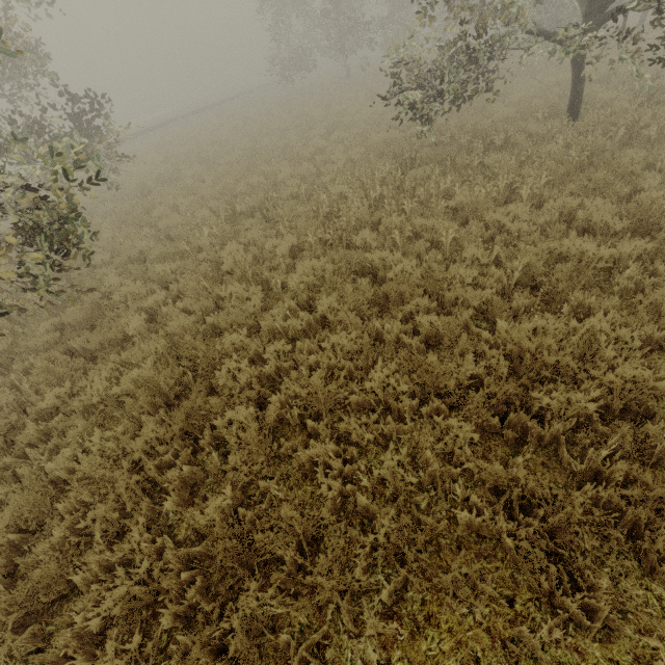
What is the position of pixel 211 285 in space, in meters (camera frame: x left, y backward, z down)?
(2.42, -6.66, -0.95)

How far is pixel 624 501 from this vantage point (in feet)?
8.91

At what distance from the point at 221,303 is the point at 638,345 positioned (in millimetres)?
6285

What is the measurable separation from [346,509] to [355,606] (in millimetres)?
788

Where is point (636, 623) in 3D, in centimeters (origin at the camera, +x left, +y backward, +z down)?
(-224, -245, 215)

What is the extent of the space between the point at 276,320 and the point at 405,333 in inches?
81.6

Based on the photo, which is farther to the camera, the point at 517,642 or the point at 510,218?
the point at 510,218

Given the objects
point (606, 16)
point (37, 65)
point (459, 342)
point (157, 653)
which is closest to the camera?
point (157, 653)

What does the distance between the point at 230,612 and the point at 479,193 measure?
286 inches

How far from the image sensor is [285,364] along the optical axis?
493 centimetres

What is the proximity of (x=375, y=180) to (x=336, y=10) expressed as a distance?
23.4 meters

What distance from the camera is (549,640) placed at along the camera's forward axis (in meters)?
2.48

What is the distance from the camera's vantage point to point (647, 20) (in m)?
19.9

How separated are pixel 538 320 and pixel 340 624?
3.93 metres

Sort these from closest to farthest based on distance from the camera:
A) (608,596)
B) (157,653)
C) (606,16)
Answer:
(608,596)
(157,653)
(606,16)

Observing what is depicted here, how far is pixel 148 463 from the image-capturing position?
4012 millimetres

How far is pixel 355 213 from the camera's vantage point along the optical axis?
7574 mm

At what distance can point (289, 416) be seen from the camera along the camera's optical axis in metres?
4.27

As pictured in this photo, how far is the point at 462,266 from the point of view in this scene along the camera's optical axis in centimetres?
551

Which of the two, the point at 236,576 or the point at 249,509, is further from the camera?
the point at 249,509

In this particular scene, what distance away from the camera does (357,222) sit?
7.62 m

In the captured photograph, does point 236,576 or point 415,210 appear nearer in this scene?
point 236,576

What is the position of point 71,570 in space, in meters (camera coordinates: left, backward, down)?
(2.60, -3.31, 2.38)
